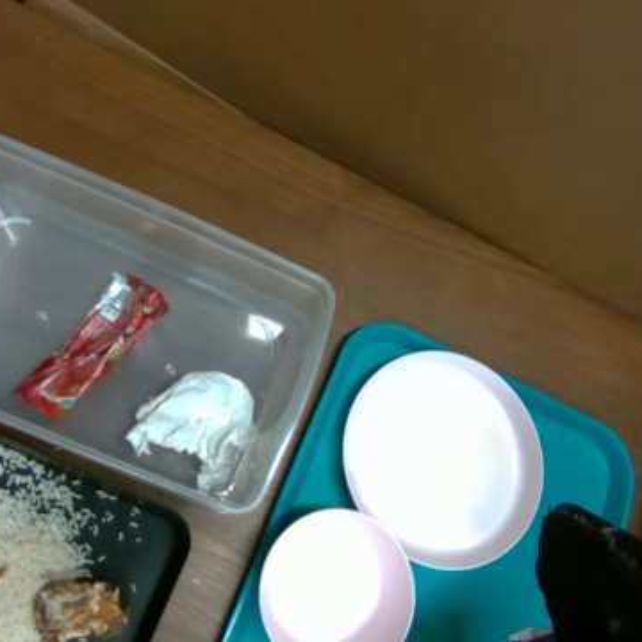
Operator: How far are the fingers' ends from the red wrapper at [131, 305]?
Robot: About 15.9 inches straight-line.
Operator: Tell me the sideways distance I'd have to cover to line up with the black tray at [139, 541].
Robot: 4.0 inches left to line up with the black tray.
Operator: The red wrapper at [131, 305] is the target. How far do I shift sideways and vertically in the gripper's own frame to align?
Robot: Aligning the claw with the red wrapper at [131, 305] in the gripper's frame takes 4.4 inches left and 5.0 inches down.
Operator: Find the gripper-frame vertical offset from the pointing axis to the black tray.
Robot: It's 11.3 inches down.
